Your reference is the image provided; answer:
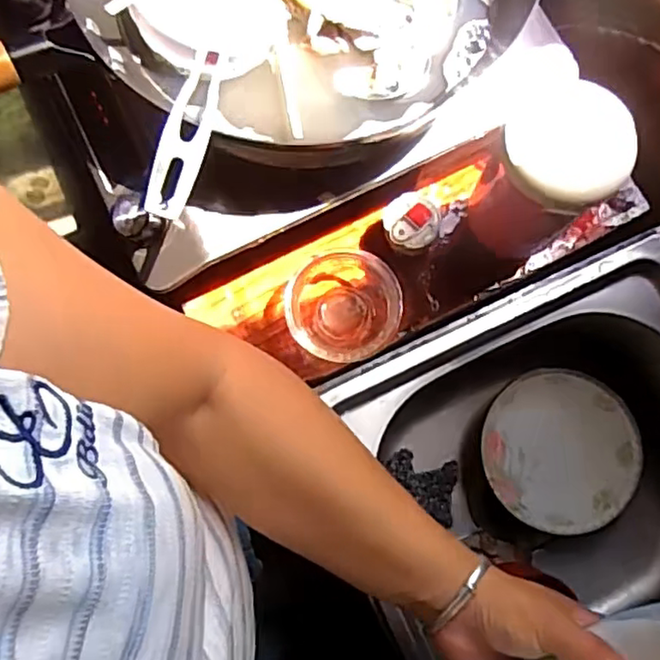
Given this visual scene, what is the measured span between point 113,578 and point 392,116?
14.58 inches

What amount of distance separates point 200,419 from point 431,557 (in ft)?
0.502

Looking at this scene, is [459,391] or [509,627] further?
[459,391]

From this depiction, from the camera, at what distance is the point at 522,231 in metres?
0.494

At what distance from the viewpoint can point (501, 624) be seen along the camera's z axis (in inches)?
14.27

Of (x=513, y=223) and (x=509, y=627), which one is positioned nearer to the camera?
(x=509, y=627)

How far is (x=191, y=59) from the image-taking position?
442 millimetres

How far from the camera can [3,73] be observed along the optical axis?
0.401 metres

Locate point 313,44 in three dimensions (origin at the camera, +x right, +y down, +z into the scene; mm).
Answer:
(-12, -212, 463)

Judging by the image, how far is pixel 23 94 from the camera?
19.51 inches

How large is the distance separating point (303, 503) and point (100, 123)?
1.123 feet

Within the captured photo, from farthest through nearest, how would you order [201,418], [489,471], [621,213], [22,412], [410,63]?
[489,471] → [621,213] → [410,63] → [201,418] → [22,412]

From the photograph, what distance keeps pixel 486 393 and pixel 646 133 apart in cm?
30.6

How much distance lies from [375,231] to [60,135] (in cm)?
27.6

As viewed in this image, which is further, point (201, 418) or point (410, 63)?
point (410, 63)

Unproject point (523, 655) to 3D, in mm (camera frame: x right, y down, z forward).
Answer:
(108, 182, 361)

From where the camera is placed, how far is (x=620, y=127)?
0.383 metres

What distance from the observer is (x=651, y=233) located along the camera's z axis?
576 millimetres

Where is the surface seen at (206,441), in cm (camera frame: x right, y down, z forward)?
(-6.7, 6.0, 35.0)

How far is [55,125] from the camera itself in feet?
1.685

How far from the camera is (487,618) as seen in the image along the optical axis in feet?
1.195

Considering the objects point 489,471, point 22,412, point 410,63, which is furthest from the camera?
point 489,471

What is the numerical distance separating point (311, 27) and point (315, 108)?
57mm
